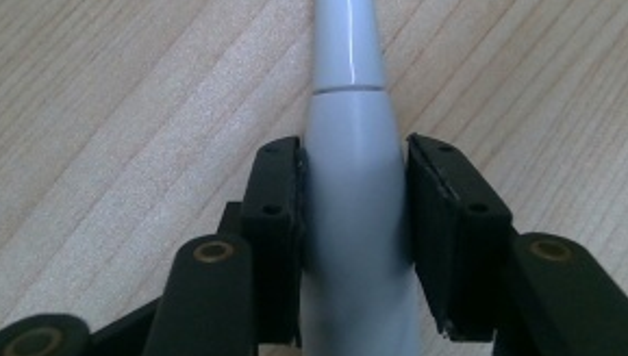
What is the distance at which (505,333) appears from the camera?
0.246 feet

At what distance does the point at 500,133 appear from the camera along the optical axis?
0.12 metres

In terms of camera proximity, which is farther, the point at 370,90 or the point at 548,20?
the point at 548,20

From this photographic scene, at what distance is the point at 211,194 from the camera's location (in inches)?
4.38

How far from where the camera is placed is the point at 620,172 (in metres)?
0.12

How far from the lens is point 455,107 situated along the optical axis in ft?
0.37

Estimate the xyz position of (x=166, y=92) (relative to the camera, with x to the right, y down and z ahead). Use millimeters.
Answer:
(-35, -20, 109)

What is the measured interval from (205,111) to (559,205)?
0.09 meters

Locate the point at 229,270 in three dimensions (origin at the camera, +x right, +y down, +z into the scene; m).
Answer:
(-0.012, 0.013, 0.067)

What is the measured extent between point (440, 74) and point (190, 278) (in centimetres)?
7.8

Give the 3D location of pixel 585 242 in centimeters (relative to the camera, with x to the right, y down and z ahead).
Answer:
(6.7, 1.6, 11.9)

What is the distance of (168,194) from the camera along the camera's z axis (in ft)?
0.36

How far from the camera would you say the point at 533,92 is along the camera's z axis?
0.378 feet

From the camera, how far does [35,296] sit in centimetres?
11.0

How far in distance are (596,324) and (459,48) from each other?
0.07m

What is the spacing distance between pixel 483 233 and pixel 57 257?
94 millimetres

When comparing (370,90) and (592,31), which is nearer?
(370,90)

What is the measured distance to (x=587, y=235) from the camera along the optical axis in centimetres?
11.9

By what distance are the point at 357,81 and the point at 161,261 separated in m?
0.06

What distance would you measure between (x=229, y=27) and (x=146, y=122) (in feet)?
0.10

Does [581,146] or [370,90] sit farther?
[581,146]
